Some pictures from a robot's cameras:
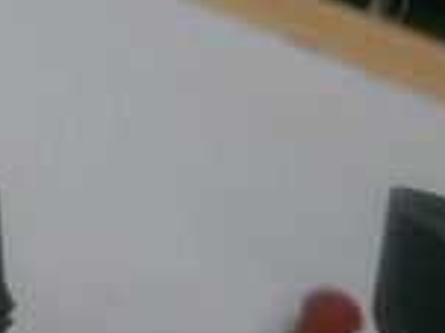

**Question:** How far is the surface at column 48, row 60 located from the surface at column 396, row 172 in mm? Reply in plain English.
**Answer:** The 3D distance between the surface at column 48, row 60 and the surface at column 396, row 172 comes to 180 mm.

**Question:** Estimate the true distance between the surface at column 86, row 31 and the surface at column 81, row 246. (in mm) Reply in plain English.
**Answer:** The distance from the surface at column 86, row 31 to the surface at column 81, row 246 is 151 mm.

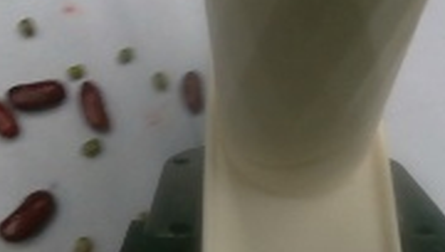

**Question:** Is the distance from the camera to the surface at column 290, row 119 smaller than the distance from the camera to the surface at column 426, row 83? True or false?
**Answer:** true

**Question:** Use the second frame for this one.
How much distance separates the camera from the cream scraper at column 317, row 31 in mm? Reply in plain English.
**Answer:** Seen from the camera, the cream scraper at column 317, row 31 lies at a depth of 64 mm.

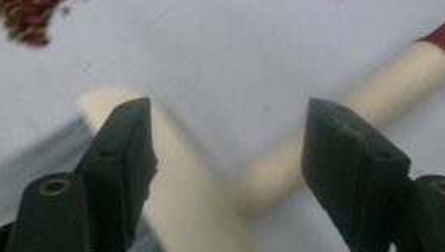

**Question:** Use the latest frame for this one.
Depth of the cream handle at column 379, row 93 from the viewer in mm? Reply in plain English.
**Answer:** Along the camera's viewing axis, the cream handle at column 379, row 93 is 177 mm out.

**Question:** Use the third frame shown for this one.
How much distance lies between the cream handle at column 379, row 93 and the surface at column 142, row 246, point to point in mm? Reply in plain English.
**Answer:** The vector from the cream handle at column 379, row 93 to the surface at column 142, row 246 has a length of 133 mm.

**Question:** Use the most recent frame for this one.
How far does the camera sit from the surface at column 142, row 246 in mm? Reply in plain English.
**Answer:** From the lens, the surface at column 142, row 246 is about 158 mm away.

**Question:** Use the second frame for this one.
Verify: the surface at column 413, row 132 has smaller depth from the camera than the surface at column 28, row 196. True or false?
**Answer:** false

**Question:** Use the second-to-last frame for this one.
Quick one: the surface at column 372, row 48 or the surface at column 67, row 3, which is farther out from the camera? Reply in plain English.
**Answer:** Checking the surface at column 67, row 3 against the surface at column 372, row 48, the farther from the camera turns out to be the surface at column 67, row 3.

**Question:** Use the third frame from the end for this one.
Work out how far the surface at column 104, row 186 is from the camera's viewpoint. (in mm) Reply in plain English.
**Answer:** The camera is separated from the surface at column 104, row 186 by 269 mm.

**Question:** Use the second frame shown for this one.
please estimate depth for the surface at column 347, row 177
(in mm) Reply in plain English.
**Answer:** Seen from the camera, the surface at column 347, row 177 lies at a depth of 87 mm.

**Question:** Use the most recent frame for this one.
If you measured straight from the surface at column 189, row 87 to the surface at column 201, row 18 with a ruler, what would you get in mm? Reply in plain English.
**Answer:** The vector from the surface at column 189, row 87 to the surface at column 201, row 18 has a length of 44 mm.

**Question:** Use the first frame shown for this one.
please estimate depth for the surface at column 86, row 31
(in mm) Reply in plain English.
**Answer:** From the look of it, the surface at column 86, row 31 is 351 mm from the camera.

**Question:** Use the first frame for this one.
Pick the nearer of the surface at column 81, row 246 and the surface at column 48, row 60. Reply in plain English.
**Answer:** Out of the surface at column 81, row 246 and the surface at column 48, row 60, closest to the camera is the surface at column 81, row 246.

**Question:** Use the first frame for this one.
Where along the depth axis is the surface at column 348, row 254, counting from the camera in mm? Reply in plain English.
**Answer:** Looking through the camera, the surface at column 348, row 254 is about 270 mm away.

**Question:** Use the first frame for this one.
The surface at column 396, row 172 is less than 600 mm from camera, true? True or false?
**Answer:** true

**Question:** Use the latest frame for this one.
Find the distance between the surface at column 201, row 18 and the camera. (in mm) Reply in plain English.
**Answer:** The surface at column 201, row 18 sits 203 mm from the camera.

